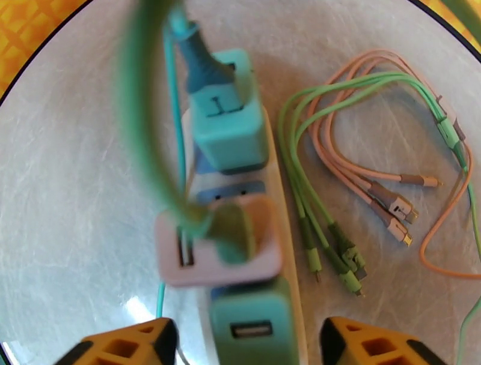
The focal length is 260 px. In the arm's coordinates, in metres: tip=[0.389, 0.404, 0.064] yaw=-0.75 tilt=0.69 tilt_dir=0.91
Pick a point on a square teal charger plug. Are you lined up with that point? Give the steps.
Square teal charger plug: at (253, 319)
Going straight down, the gripper lands at: (254, 321)
Offset right in the image ~ 0.001 m
Offset up in the image ~ 0.008 m
Image right, in the arm's axes = (cos(yaw), sin(yaw)) = (cos(-0.75), sin(-0.75)) = (0.732, -0.682)
Image up, in the arm's axes = (-sin(yaw), cos(yaw)) = (0.682, 0.732)
Move = offset right * image right + offset up * image up = 0.001 * (0.732, -0.682) + 0.008 * (0.682, 0.732) = (0.006, 0.005) m
New position = tip + move = (0.389, 0.404) + (0.006, 0.005) = (0.395, 0.409) m
Length of the move = sqrt(0.006**2 + 0.005**2) = 0.008 m
Lined up (within 0.02 m)? 0.008 < 0.02, so yes
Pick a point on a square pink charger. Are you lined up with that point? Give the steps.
Square pink charger: at (217, 253)
Going straight down, the gripper lands at: (254, 321)
Offset right in the image ~ -0.009 m
Offset up in the image ~ 0.029 m
Image right, in the arm's axes = (cos(yaw), sin(yaw)) = (cos(-0.75), sin(-0.75)) = (0.732, -0.682)
Image up, in the arm's axes = (-sin(yaw), cos(yaw)) = (0.682, 0.732)
Move = offset right * image right + offset up * image up = -0.009 * (0.732, -0.682) + 0.029 * (0.682, 0.732) = (0.013, 0.027) m
New position = tip + move = (0.389, 0.404) + (0.013, 0.027) = (0.402, 0.431) m
Length of the move = sqrt(0.013**2 + 0.027**2) = 0.030 m
Lined up (within 0.02 m)? 0.030 >= 0.02, so no
